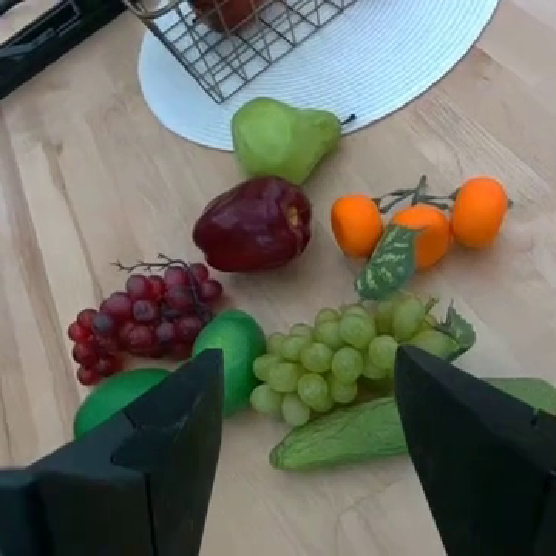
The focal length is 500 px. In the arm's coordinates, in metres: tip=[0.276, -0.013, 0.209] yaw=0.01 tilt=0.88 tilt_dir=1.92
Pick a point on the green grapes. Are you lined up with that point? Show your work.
Green grapes: at (343, 359)
Spot straight below the gripper: (418, 465)
Gap right in the picture ≈ -0.027 m
Gap up in the picture ≈ 0.051 m
Picture right, in the arm's axes = (cos(yaw), sin(yaw)) = (cos(0.01), sin(0.01)) = (1.000, 0.010)
Picture up, in the arm's axes = (-sin(yaw), cos(yaw)) = (-0.010, 1.000)
Move = gap right × picture right + gap up × picture up = -0.027 × (1.000, 0.010) + 0.051 × (-0.010, 1.000) = (-0.028, 0.051) m
Goal = tip + move = (0.276, -0.013) + (-0.028, 0.051) = (0.248, 0.038) m
Distance to move = √((-0.028)² + 0.051²) = 0.058 m
Lined up (within 0.02 m)? 0.058 ≥ 0.02, so no
